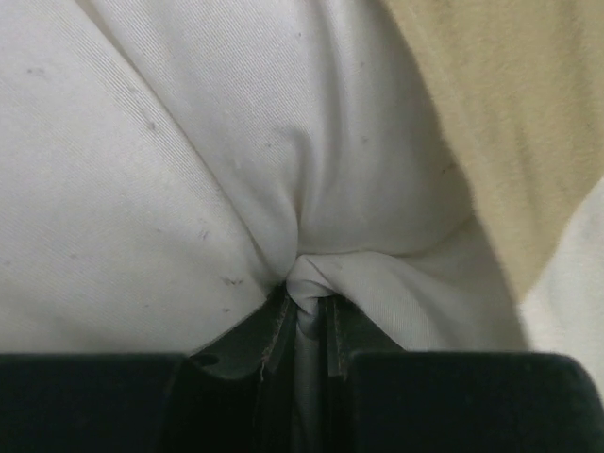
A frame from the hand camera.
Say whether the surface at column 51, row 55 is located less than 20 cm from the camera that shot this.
yep
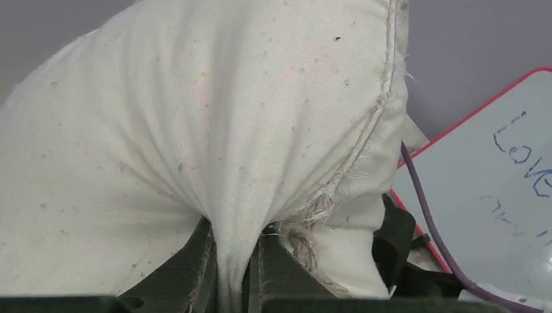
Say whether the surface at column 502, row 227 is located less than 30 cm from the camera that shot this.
nope
